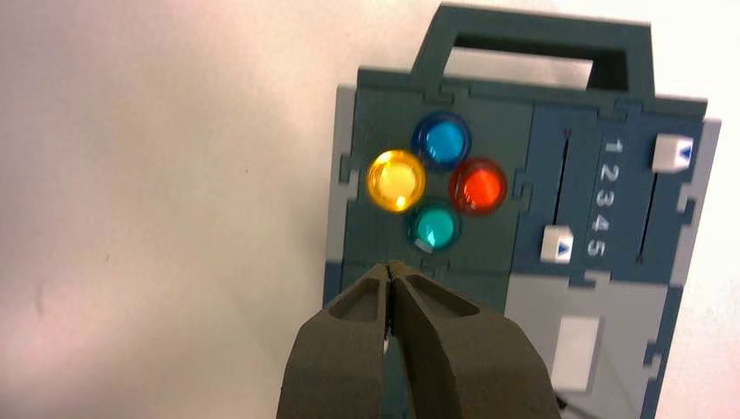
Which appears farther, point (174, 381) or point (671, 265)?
point (174, 381)

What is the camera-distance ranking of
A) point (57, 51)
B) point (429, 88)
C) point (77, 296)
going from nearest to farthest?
point (429, 88)
point (57, 51)
point (77, 296)

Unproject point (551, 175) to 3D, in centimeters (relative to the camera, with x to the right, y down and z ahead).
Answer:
(10.7, -2.0, 21.1)

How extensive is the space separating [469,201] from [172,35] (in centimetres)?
24.9

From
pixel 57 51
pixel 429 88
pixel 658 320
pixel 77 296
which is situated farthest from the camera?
pixel 77 296

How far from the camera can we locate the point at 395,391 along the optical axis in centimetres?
23.0

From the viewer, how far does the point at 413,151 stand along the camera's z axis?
0.678 ft

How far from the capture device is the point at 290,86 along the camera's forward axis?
284 millimetres

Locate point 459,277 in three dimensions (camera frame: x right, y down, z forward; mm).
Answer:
(56, 39, 219)

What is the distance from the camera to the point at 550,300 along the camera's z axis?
0.223m

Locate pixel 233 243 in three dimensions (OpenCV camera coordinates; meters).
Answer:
(-0.107, 0.026, 0.302)

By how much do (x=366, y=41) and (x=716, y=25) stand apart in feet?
0.880

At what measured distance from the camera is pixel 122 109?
28.4 centimetres

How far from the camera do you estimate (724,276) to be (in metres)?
0.315

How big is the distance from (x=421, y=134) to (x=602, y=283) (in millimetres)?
142

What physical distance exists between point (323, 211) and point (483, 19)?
0.572 ft

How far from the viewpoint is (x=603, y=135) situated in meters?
0.207

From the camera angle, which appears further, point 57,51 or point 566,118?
point 57,51

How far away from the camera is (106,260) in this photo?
0.990 ft

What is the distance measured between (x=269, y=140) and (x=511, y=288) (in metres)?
0.203

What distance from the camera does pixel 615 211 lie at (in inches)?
8.45

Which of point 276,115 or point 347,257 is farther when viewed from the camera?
point 276,115

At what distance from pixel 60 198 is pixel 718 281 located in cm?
55.1
